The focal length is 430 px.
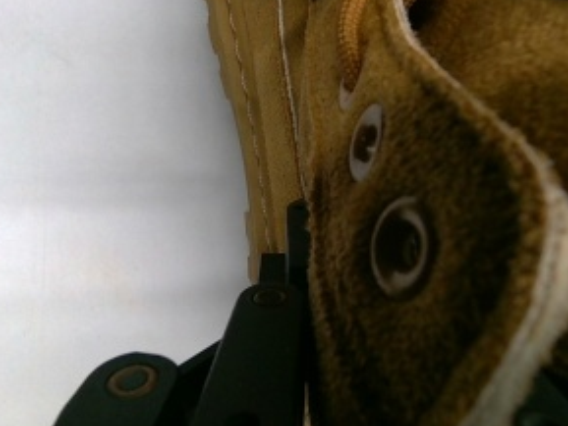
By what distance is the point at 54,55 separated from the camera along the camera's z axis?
7.13 inches

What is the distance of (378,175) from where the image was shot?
71 millimetres

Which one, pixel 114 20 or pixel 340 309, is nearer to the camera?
pixel 340 309

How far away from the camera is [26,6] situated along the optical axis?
0.18 meters

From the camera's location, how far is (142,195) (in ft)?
0.64

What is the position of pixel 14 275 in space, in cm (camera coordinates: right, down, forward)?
(-11.6, 2.7, 18.6)

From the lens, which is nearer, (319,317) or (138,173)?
(319,317)

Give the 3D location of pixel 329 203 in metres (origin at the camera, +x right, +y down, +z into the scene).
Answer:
(0.009, -0.002, 0.085)

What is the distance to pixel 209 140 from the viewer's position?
19.9 centimetres

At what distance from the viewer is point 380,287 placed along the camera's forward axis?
6.7 centimetres

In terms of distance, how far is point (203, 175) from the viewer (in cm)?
20.0

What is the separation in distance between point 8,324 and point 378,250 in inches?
7.28

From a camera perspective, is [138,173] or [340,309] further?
[138,173]

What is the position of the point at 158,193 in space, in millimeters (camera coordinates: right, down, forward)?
(-57, -9, 196)

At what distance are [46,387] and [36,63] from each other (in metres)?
0.14

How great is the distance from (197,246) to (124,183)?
0.141 ft

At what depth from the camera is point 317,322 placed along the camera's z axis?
8.0cm

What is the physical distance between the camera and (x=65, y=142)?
0.609 ft

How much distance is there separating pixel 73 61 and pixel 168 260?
0.311ft
